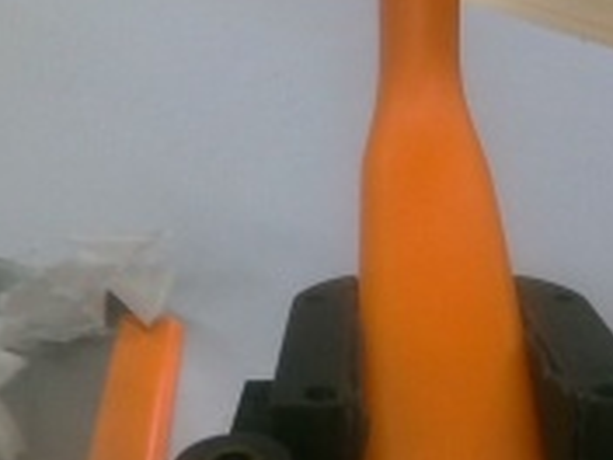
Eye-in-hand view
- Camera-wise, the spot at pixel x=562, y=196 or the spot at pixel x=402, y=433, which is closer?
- The spot at pixel x=402, y=433.
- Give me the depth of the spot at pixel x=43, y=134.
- ~11.2 in.
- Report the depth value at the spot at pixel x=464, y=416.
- ~3.4 in.
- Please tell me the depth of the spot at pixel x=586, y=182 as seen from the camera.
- ~10.0 in.
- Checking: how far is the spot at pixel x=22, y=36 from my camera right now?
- ~13.1 in.
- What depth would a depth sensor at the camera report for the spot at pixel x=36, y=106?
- ~11.7 in.
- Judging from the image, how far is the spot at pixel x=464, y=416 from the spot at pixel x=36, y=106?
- ~9.9 in.
